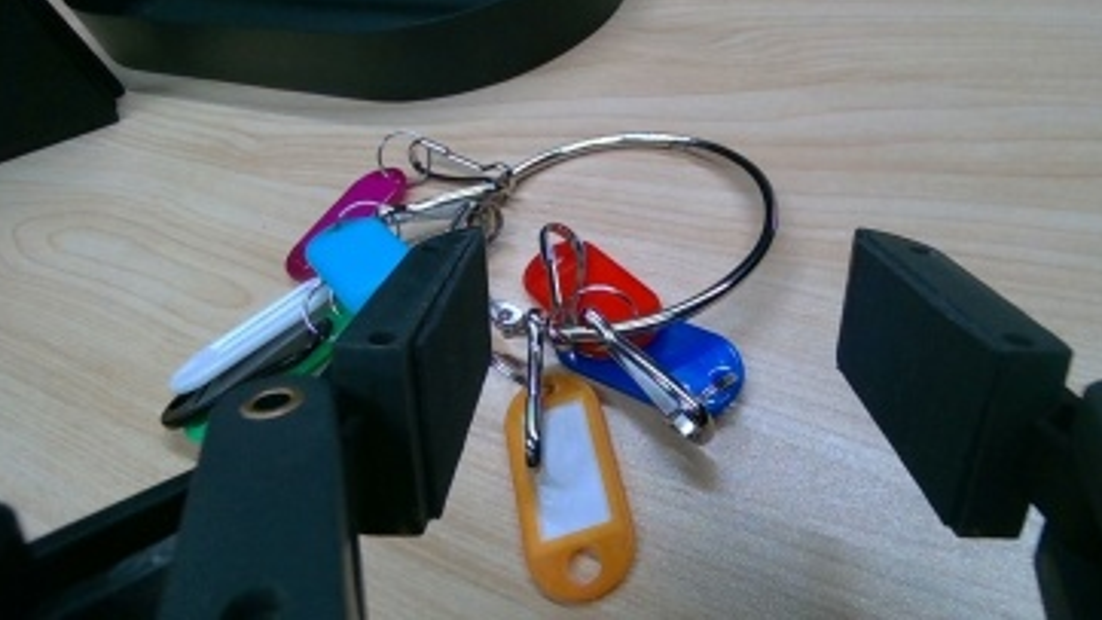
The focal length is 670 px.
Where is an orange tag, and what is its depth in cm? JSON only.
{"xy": [572, 496], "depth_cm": 13.3}
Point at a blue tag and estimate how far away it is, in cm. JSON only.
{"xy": [355, 248], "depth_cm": 17.1}
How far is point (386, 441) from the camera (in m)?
0.07
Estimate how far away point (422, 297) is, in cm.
7.9
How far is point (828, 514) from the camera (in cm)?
12.5
